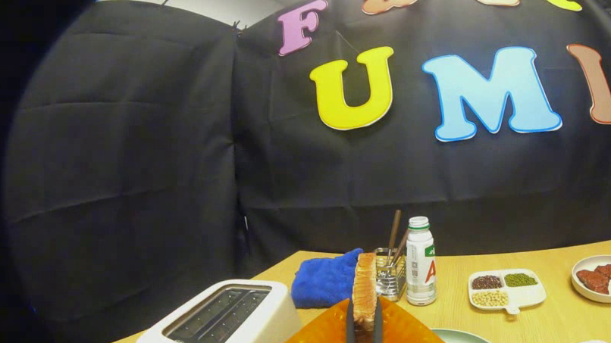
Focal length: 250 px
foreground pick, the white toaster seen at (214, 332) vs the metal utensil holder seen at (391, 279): The white toaster.
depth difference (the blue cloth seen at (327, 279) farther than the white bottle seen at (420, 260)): 0.10 m.
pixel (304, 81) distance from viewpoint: 0.90 m.
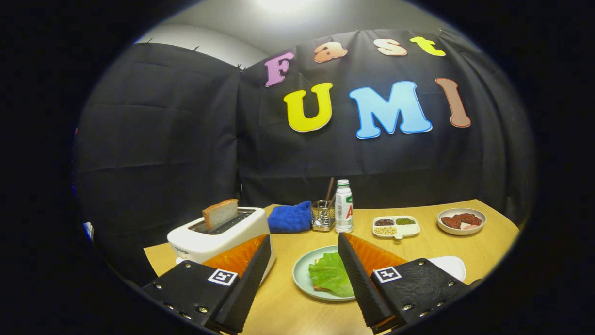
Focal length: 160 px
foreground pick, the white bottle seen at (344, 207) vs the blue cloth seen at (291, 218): The white bottle.
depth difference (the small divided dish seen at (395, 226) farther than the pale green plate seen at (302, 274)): 0.15 m.
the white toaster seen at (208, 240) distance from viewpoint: 0.18 m.
